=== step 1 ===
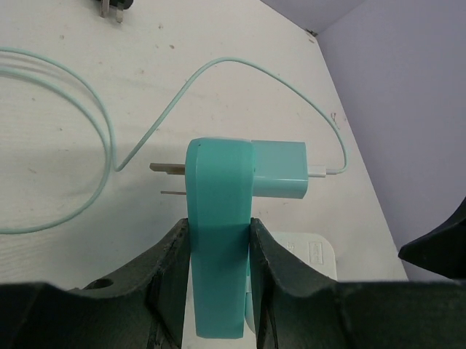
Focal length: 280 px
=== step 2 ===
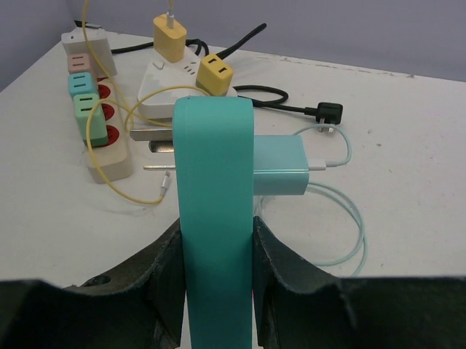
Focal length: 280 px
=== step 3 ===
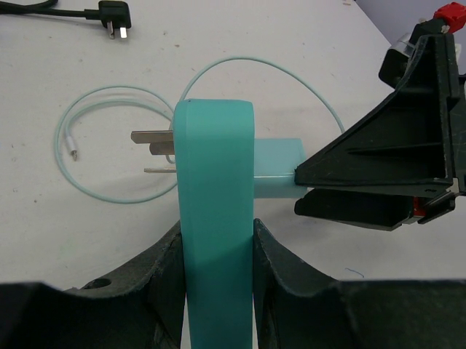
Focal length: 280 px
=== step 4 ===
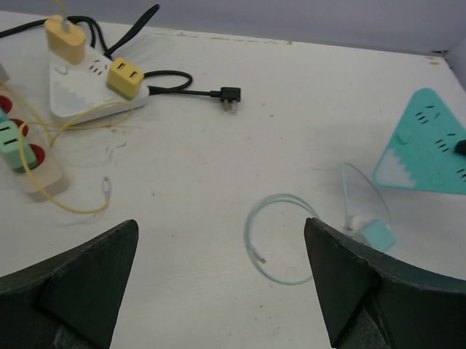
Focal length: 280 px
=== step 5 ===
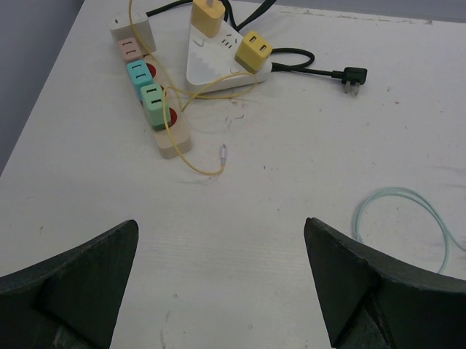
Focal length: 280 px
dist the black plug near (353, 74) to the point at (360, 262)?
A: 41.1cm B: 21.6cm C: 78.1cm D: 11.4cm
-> A: 41.1cm
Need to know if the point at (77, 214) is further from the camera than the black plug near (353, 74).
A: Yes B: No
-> B: No
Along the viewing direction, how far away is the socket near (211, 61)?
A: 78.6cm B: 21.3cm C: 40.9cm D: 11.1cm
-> C: 40.9cm
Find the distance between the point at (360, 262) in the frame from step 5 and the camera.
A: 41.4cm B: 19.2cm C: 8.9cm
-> C: 8.9cm
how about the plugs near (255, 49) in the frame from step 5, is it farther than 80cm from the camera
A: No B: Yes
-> A: No
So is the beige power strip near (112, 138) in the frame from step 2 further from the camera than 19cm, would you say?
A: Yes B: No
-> A: Yes
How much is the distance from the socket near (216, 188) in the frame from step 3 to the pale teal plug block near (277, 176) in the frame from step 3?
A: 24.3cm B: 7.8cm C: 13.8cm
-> B: 7.8cm
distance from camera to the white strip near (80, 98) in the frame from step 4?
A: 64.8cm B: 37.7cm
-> B: 37.7cm
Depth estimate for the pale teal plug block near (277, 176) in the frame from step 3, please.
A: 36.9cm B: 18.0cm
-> B: 18.0cm
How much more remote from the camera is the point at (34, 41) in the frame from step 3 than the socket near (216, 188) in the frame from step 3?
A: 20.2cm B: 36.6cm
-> A: 20.2cm
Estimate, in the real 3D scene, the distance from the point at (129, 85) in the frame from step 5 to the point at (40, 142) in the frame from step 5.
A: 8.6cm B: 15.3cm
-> B: 15.3cm
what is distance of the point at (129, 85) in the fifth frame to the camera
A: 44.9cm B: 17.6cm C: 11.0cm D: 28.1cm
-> A: 44.9cm
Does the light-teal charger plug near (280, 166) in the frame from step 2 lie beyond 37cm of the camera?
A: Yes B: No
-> B: No
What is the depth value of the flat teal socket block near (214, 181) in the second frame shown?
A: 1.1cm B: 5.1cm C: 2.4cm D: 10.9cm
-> D: 10.9cm
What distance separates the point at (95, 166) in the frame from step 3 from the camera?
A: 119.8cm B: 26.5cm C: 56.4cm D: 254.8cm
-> B: 26.5cm
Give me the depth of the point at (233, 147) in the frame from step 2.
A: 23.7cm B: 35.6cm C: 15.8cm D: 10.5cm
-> D: 10.5cm
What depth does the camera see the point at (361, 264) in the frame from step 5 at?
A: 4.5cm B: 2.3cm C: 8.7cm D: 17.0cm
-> C: 8.7cm
